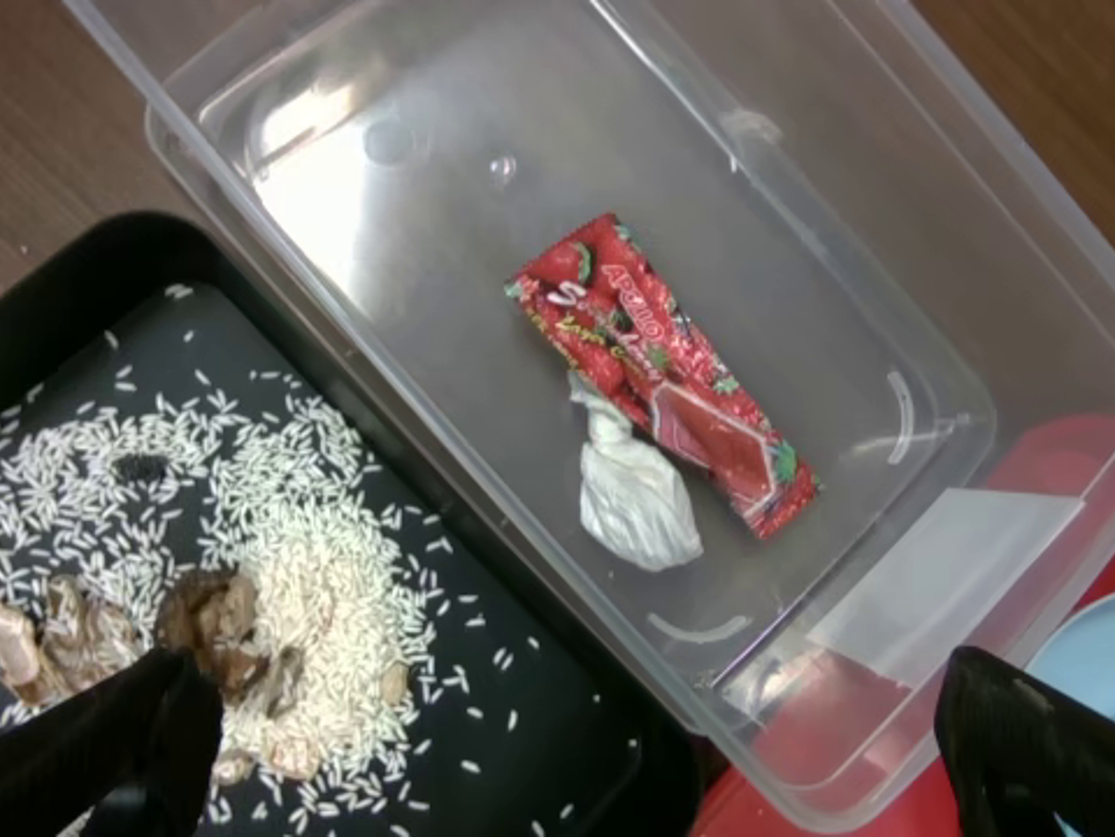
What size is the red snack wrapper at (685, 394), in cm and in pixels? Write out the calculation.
True span ≈ 13.5 cm
Edge pixels: (553, 247), (794, 515)
Span in pixels = √((794 - 553)² + (515 - 247)²) = 360 px
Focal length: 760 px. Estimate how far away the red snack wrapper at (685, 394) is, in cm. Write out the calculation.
Distance = focal length · true span / span in pixels = 760 · 13.5 / 360 = 28.5 cm
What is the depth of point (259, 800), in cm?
25.6
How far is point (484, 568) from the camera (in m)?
0.280
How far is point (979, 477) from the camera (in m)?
0.307
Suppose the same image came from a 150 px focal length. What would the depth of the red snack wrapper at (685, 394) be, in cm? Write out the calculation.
Distance = focal length · true span / span in pixels = 150 · 13.5 / 360 = 5.6 cm
